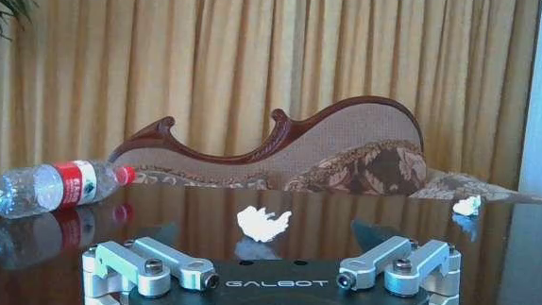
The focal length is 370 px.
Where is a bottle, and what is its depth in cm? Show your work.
Position in the image: (31, 191)
Endpoints: (59, 164), (66, 207)
Span in the image = sqrt((66 - 59)^2 + (207 - 164)^2) = 44 px
Physical span ≈ 5.9 cm
Depth = focal length * physical span / span in the image = 370 * 5.9 / 44 = 49.6 cm
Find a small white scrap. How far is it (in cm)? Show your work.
Position in the image: (258, 224)
Endpoints: (238, 221), (286, 228)
Span in the image = sqrt((286 - 238)^2 + (228 - 221)^2) = 49 px
Physical span ≈ 6.1 cm
Depth = focal length * physical span / span in the image = 370 * 6.1 / 49 = 46.1 cm
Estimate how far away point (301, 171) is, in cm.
182.8
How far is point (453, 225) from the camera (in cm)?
57.0
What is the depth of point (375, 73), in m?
2.526
